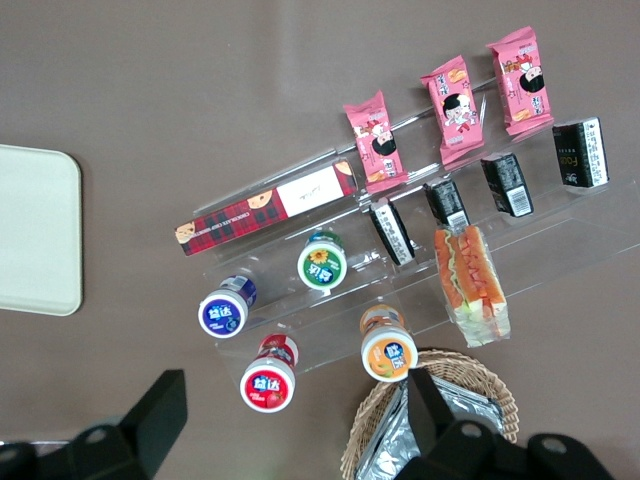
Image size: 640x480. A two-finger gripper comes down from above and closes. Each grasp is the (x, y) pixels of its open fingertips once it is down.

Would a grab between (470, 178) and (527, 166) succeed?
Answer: Yes

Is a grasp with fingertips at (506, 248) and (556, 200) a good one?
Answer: No

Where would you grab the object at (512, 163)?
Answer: [[485, 209], [522, 161]]

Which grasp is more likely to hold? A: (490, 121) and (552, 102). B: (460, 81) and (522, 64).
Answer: A

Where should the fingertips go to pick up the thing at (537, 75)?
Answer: [[483, 101], [545, 82]]

